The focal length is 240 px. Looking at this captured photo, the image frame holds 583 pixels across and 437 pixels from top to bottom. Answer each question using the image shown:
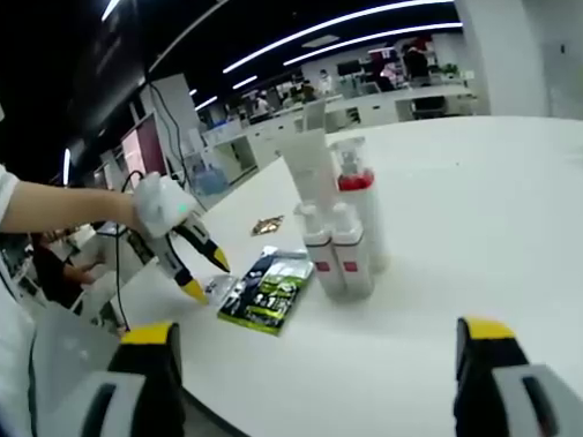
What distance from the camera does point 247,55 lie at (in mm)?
4338

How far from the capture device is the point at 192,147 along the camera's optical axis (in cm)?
371.2

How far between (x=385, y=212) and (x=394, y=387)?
0.300 m

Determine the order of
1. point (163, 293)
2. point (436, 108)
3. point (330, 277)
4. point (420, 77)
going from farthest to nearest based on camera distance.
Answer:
point (420, 77) > point (436, 108) > point (163, 293) > point (330, 277)

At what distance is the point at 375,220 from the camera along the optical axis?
0.857ft

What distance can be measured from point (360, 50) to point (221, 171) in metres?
4.132

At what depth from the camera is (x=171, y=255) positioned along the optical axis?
0.321 metres

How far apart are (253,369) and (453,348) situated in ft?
0.676

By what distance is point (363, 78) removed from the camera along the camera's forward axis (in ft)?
11.751

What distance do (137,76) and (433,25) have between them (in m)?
5.924

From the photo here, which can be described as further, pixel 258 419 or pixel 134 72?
pixel 134 72

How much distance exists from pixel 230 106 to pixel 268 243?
17.955ft

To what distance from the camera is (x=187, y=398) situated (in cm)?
20.6

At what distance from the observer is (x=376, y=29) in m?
3.917

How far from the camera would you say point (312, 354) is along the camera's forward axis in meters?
0.223

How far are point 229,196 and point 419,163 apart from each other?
24.02 inches

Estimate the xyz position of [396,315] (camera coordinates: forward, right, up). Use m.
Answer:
(0.224, 0.109, -0.104)

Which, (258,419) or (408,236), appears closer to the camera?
(258,419)

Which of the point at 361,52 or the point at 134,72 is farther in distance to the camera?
the point at 361,52

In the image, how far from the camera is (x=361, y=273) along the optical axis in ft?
0.809

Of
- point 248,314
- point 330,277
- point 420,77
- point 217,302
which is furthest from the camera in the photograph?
point 420,77

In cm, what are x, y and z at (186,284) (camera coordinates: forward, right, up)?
(32.7, -15.8, -9.7)

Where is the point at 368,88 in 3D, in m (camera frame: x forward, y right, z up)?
(3.401, 1.216, 2.144)
